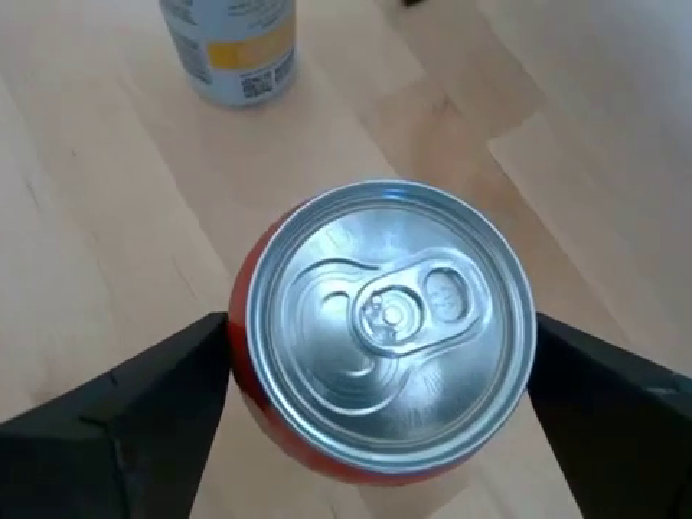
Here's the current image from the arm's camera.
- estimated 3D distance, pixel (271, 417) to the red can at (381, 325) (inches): 1.0
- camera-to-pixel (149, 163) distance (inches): 8.5
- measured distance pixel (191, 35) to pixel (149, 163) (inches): 2.5
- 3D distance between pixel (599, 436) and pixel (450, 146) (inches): 7.0
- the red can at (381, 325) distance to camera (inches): 3.4
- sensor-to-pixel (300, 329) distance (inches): 3.3
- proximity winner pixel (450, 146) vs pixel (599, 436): pixel (599, 436)
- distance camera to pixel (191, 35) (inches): 7.2
